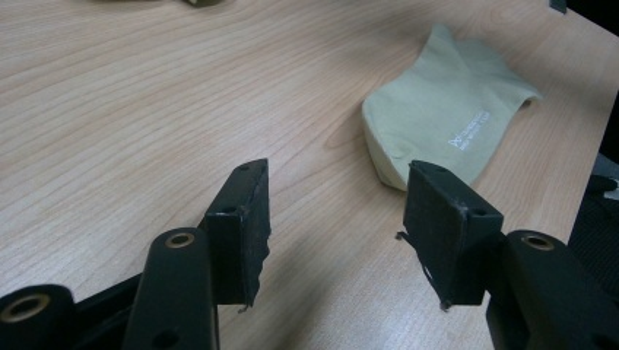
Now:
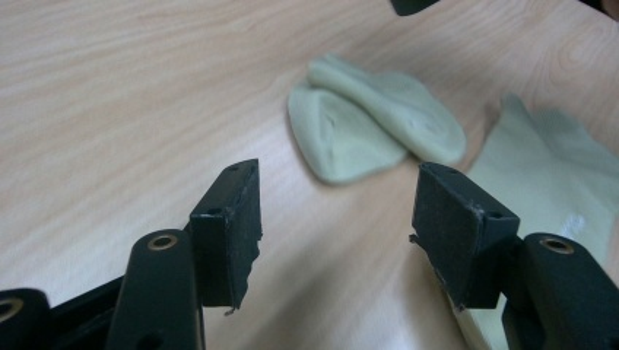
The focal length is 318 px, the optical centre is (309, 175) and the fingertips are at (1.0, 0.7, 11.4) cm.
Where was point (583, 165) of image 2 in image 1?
[494, 79]
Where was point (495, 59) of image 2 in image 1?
[435, 7]
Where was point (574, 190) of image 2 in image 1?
[484, 94]
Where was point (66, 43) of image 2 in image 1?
out of view
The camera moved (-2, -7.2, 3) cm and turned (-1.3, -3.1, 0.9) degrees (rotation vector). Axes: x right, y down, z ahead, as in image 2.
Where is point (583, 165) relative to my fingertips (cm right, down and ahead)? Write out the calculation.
Same point in image 1: (494, 79)
Lens distortion: small
With the camera's turn undone = (494, 79) rotated by (1.3, 3.1, -0.9) degrees = (518, 64)
Shift in y = 64 − 165 = -101 px
Pixels from centre = 64 − 175 = -111 px
Depth = (focal length × move down − pixels from centre × move ahead) / shift = (318 × (-7.2) − (-111) × 3) / (-101) = (-2289.6 − (-333)) / (-101) = -1956.6 / (-101) = 19.4 cm
Right of the camera ≈ 16.9 cm
Down from the camera ≈ -0.6 cm
Offset = (right, down, depth) − fingertips = (16.9, -0.6, 19.4) − (1.0, 0.7, 11.4) = (15.9, -1.3, 8.0) cm
Is that point where the fingertips would close? no
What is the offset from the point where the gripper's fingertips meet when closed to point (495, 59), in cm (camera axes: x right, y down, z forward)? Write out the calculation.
Same point in image 1: (435, 7)
Lens distortion: small
With the camera's turn undone = (435, 7) rotated by (1.3, 3.1, -0.9) degrees = (454, -9)
Shift in y = -9 − 59 = -68 px
Pixels from centre = -9 − 175 = -184 px
Depth = (focal length × move down − pixels from centre × move ahead) / shift = (318 × (-7.2) − (-184) × 3) / (-68) = (-2289.6 − (-552)) / (-68) = -1737.6 / (-68) = 25.6 cm
Right of the camera ≈ 15.1 cm
Down from the camera ≈ -9.5 cm
Offset = (right, down, depth) − fingertips = (15.1, -9.5, 25.6) − (1.0, 0.7, 11.4) = (14.1, -10.2, 14.2) cm
Is that point where the fingertips would close? no
